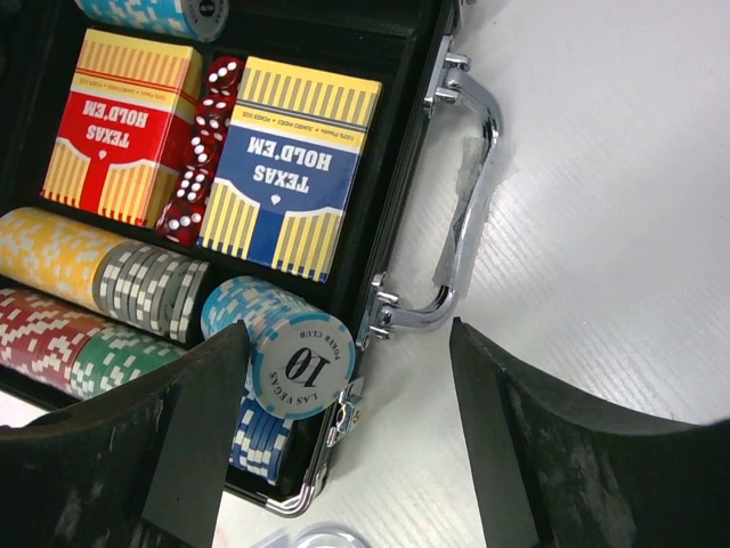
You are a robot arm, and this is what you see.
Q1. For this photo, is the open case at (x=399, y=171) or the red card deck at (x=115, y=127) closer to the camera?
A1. The closer one is the open case.

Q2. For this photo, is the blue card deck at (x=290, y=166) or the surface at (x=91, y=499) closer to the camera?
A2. The closer one is the surface at (x=91, y=499).

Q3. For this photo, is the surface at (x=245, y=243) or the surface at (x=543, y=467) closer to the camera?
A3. The closer one is the surface at (x=543, y=467).

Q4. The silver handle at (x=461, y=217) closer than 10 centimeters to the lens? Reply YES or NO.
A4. NO

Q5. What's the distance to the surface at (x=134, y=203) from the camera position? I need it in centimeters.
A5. It's about 21.7 centimeters away.

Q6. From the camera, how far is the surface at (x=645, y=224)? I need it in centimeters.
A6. Roughly 19.6 centimeters.

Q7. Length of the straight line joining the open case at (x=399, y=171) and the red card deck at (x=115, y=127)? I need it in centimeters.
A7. The distance is about 14.7 centimeters.

